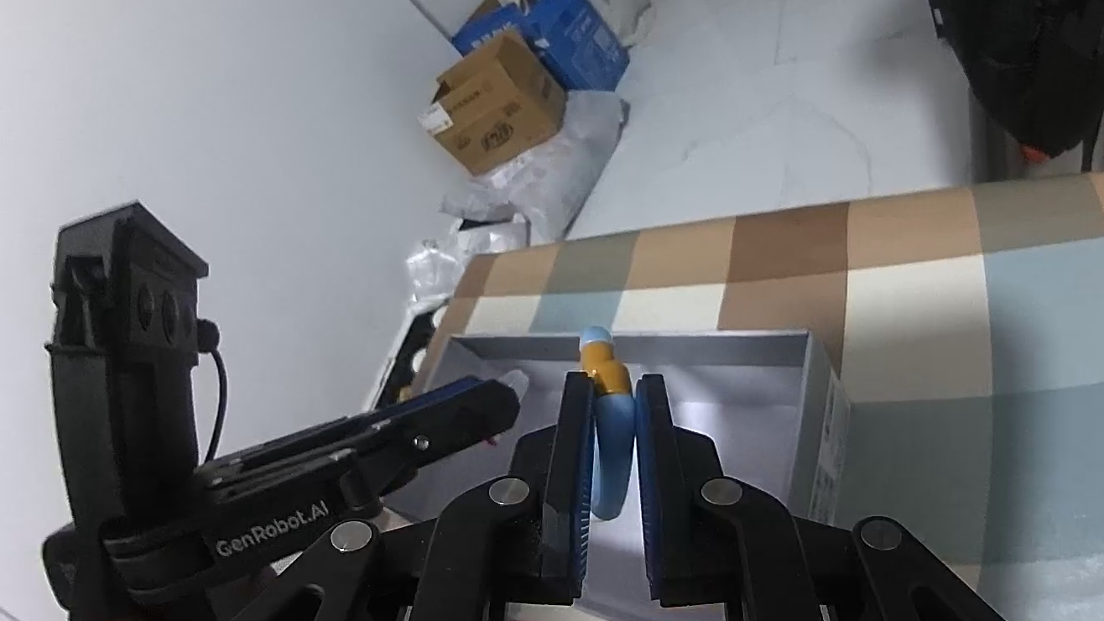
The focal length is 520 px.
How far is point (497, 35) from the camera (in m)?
1.123
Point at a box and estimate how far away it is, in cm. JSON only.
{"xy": [497, 105], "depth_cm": 107.5}
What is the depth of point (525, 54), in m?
1.118
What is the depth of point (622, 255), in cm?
31.4
